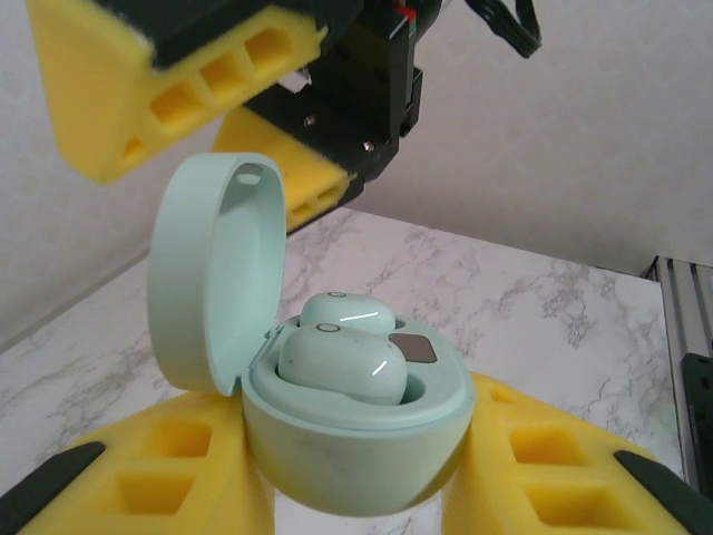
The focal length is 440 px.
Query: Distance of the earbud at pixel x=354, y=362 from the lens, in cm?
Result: Approx. 6.4 centimetres
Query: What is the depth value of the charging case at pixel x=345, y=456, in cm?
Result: Approx. 5.7 centimetres
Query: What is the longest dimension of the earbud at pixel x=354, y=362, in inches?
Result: Approx. 0.8 inches
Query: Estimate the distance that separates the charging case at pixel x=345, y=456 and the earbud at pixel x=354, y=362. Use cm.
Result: Approx. 1.3 centimetres
